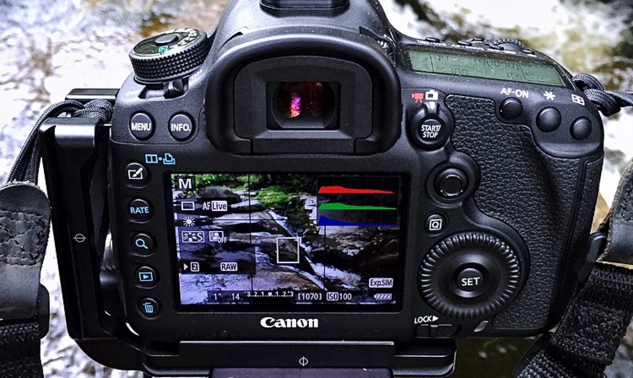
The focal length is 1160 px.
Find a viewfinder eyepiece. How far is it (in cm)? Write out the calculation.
Pixel: (303, 105)
Endpoints: (269, 106), (336, 104)
Apparent span = √((336 - 269)² + (106 - 104)²) = 67 px
Actual span ≈ 2.0 cm
Distance = focal length · actual span / apparent span = 1160 · 2.0 / 67 = 34.6 cm
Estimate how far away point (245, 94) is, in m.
0.325
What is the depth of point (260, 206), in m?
0.341
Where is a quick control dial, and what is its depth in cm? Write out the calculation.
Pixel: (468, 275)
Endpoints: (418, 287), (518, 265)
Apparent span = √((518 - 418)² + (287 - 265)²) = 102 px
Actual span ≈ 3.1 cm
Distance = focal length · actual span / apparent span = 1160 · 3.1 / 102 = 35.3 cm
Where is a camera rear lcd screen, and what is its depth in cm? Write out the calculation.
Pixel: (288, 240)
Endpoints: (176, 238), (402, 242)
Apparent span = √((402 - 176)² + (242 - 238)²) = 226 px
Actual span ≈ 6.8 cm
Distance = focal length · actual span / apparent span = 1160 · 6.8 / 226 = 34.9 cm
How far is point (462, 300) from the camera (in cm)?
35.5
